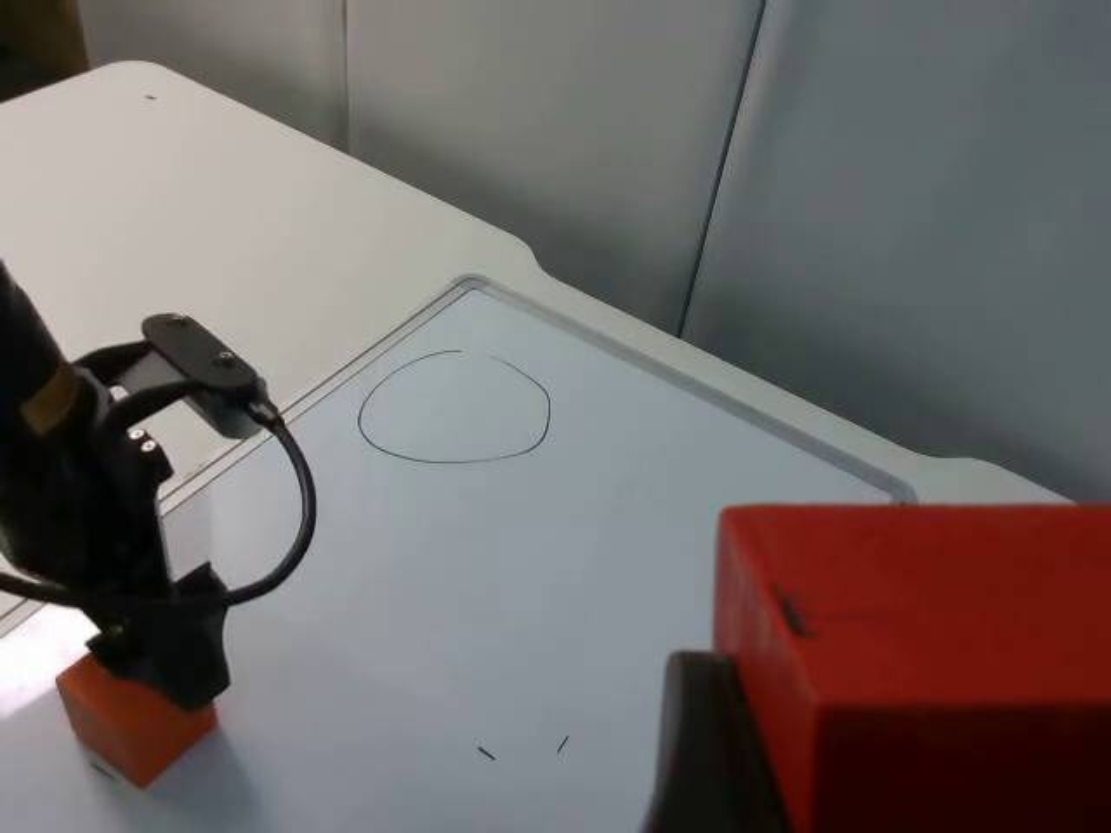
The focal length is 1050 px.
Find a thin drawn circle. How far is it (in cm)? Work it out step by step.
Position in the image: (453, 408)
Endpoints: (361, 406), (551, 406)
Apparent size = 551 - 361 = 190 px
Physical size ≈ 13.4 cm
Distance = focal length × physical size / apparent size = 1050 × 13.4 / 190 = 74.1 cm
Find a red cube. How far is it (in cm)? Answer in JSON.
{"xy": [938, 642], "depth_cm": 8.7}
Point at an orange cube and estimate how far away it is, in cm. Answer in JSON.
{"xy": [131, 726], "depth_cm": 49.1}
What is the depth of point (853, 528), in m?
0.109
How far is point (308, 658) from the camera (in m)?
0.586
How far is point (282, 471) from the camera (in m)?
0.687
